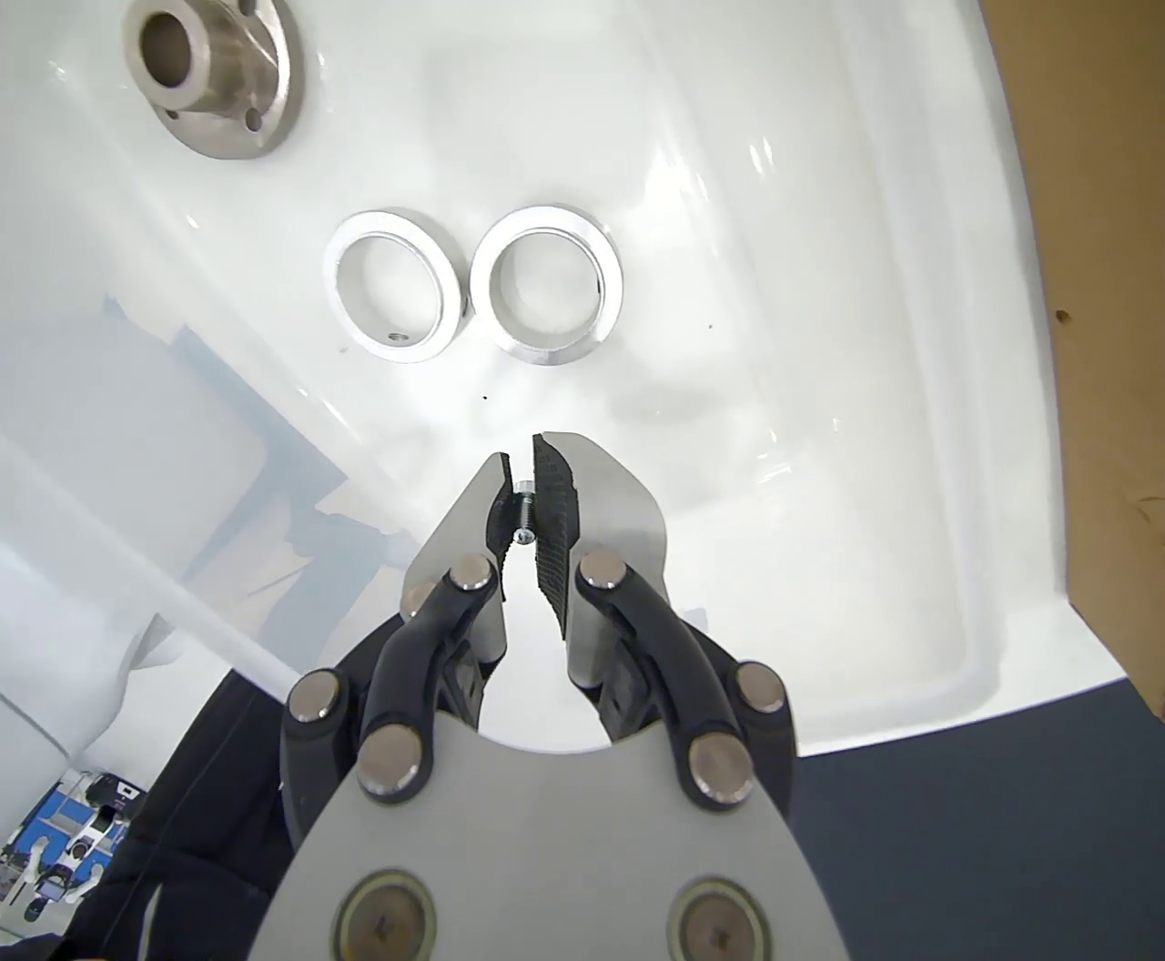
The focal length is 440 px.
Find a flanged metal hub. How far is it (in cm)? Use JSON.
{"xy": [214, 69], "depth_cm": 11.0}
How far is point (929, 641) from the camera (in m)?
0.225
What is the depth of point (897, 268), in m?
0.132
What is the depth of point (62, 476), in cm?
11.6
